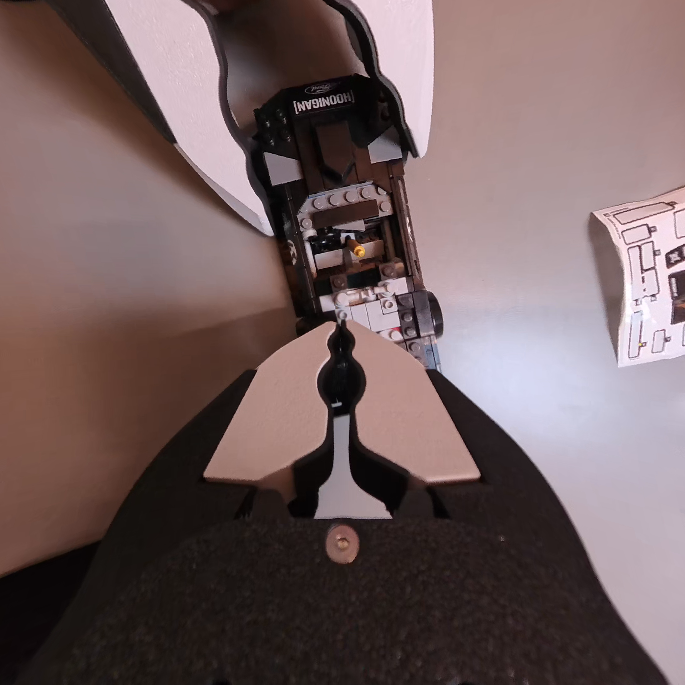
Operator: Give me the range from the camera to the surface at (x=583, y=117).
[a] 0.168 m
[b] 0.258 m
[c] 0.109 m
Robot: a
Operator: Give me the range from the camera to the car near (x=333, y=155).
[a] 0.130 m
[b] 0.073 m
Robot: a
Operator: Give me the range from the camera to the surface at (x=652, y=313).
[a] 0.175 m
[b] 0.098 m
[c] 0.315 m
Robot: a
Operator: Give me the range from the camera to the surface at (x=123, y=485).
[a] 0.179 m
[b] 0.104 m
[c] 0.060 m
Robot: a
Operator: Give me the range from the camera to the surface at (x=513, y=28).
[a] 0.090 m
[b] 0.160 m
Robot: b
